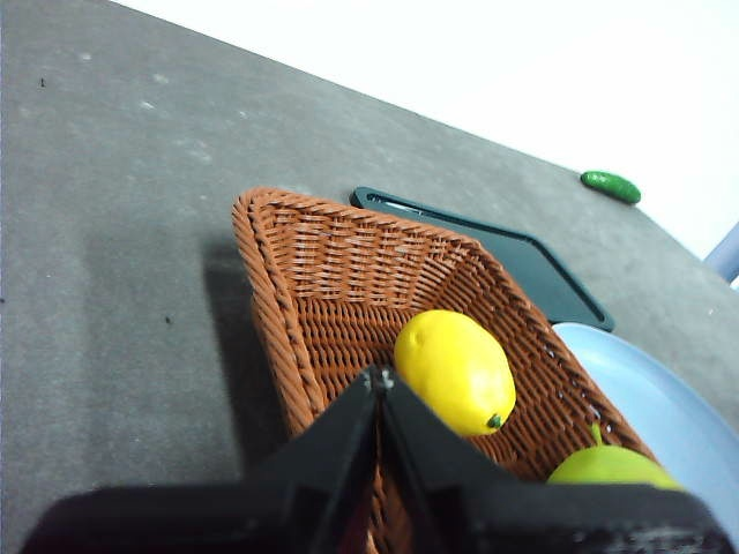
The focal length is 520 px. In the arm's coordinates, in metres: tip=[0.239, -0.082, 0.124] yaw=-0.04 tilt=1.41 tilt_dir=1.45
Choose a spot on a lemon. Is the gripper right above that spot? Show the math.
Lemon: at (456, 369)
Where the gripper would land: below the picture
Gap right in the picture: about 0.067 m
Gap up in the picture: about 0.094 m
Picture right, in the arm's axes = (cos(yaw), sin(yaw)) = (cos(-0.04), sin(-0.04)) = (0.999, -0.040)
Picture up, in the arm's axes = (-sin(yaw), cos(yaw)) = (0.040, 0.999)
Move = gap right * picture right + gap up * picture up = 0.067 * (0.999, -0.040) + 0.094 * (0.040, 0.999) = (0.071, 0.091) m
Goal = tip + move = (0.239, -0.082) + (0.071, 0.091) = (0.310, 0.009) m
Length of the move = sqrt(0.071^2 + 0.091^2) = 0.115 m
Lined up (within 0.02 m)? 0.115 >= 0.02, so no
